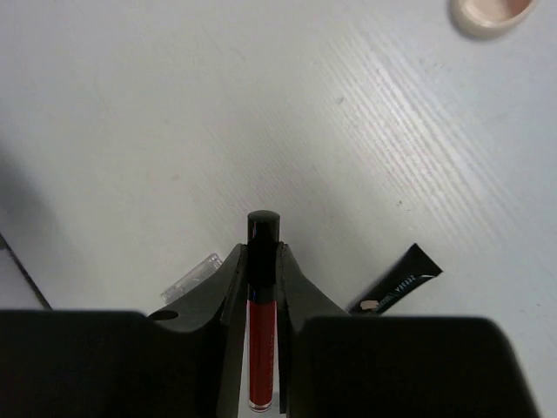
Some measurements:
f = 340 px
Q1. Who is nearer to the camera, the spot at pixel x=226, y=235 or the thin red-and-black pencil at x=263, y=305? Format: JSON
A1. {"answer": "thin red-and-black pencil at x=263, y=305"}

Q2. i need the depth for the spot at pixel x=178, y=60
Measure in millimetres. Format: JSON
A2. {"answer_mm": 286}

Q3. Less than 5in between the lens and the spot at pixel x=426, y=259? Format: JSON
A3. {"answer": false}

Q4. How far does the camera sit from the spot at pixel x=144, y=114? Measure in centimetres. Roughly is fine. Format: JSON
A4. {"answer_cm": 30}

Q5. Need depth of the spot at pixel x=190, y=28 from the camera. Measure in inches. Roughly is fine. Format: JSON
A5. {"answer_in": 11}

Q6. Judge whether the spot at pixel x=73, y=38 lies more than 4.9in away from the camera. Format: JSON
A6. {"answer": true}

